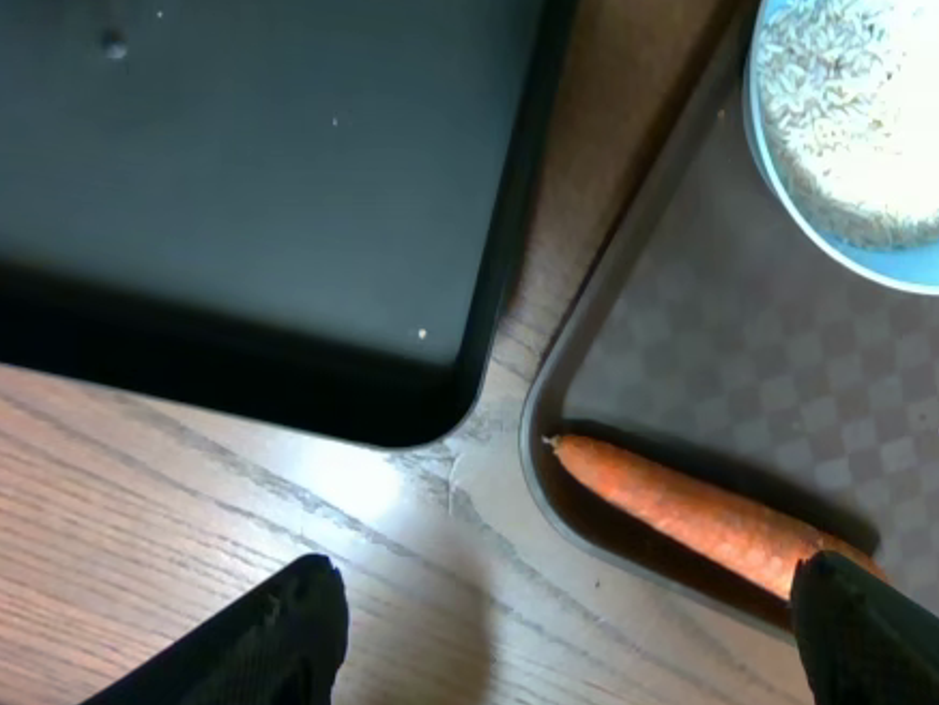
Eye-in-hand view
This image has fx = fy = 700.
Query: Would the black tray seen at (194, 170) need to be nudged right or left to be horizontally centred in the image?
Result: right
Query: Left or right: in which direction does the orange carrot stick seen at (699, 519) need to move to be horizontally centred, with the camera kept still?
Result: left
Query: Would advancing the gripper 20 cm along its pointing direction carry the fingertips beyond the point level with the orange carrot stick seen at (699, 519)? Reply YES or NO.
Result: YES
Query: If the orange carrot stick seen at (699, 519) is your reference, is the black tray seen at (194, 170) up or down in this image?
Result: up
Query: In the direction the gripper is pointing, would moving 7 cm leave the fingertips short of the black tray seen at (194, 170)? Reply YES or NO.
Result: YES
